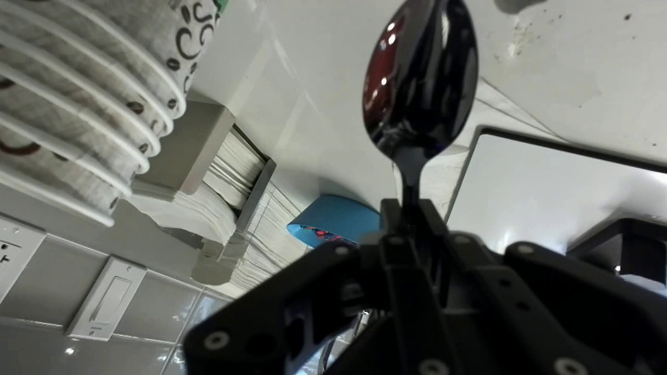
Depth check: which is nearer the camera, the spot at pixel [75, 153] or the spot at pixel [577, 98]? spot at pixel [75, 153]
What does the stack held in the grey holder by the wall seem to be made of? It seems to be made of thin white paper, like napkins.
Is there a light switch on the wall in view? Yes, there is a light switch on the tiled wall.
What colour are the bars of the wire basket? White
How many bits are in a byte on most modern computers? Eight bits
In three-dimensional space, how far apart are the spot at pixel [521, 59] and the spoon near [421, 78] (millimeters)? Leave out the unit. 130
